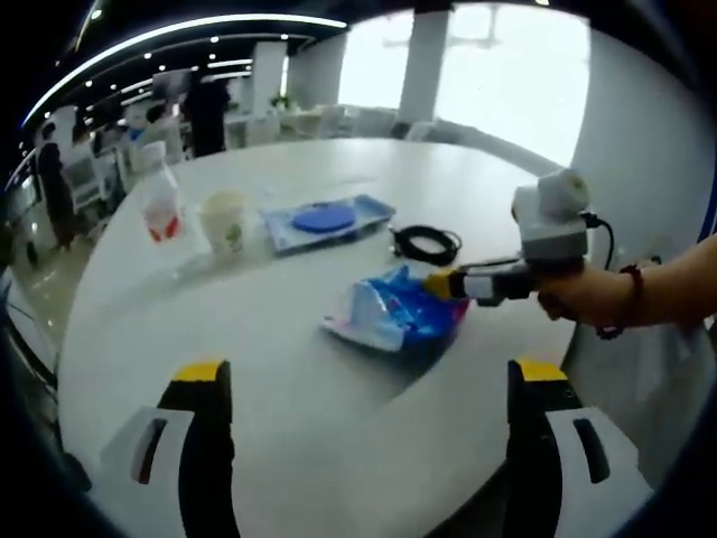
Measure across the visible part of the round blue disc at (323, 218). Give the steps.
Actual size ≈ 10.5 cm
Opposite edges: (292, 222), (355, 215)
Size in pixels = sqrt((355 - 292)^2 + (222 - 215)^2) = 63 px
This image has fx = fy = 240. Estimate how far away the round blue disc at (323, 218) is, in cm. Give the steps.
Distance = focal length * actual size / size in pixels = 240 * 10.5 / 63 = 40.0 cm
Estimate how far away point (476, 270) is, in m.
0.21
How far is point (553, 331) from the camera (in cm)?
24.6
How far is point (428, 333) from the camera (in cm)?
20.6
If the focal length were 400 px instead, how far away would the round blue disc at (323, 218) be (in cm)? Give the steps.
Distance = focal length * actual size / size in pixels = 400 * 10.5 / 63 = 66.7 cm
